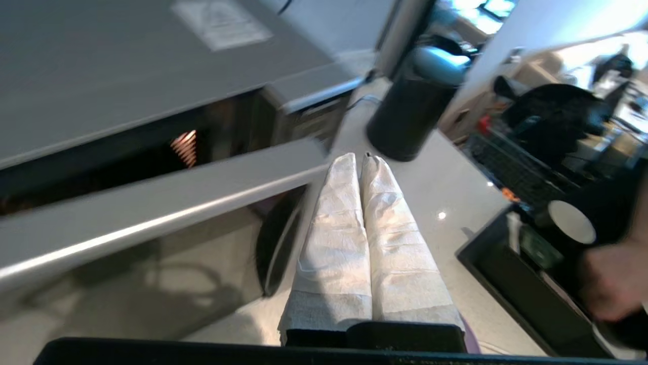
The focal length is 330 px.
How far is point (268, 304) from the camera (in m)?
0.459
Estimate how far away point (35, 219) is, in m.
0.165
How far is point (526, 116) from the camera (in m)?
1.145
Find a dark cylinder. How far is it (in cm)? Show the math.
Pixel: (428, 81)
Endpoints: (391, 86), (440, 115)
Size in pixels = √((440 - 391)² + (115 - 86)²) = 57 px
Actual size ≈ 11.0 cm
Depth = focal length · actual size / size in pixels = 330 · 11.0 / 57 = 63.7 cm
